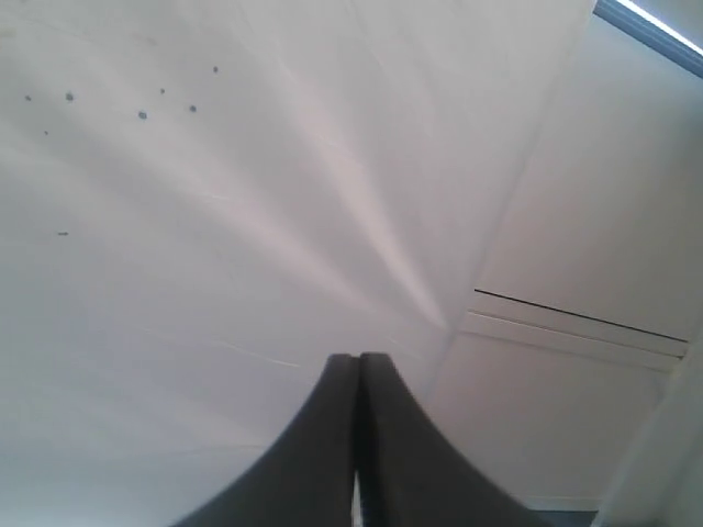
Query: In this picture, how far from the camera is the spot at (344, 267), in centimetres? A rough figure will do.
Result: ~78 centimetres
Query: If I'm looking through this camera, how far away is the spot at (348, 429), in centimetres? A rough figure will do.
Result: ~8 centimetres
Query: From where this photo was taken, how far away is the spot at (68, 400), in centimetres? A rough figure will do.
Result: ~71 centimetres
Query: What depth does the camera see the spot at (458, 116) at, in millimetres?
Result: ~763 millimetres
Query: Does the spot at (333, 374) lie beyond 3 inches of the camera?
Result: yes
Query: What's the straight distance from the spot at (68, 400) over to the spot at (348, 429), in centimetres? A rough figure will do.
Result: ~75 centimetres
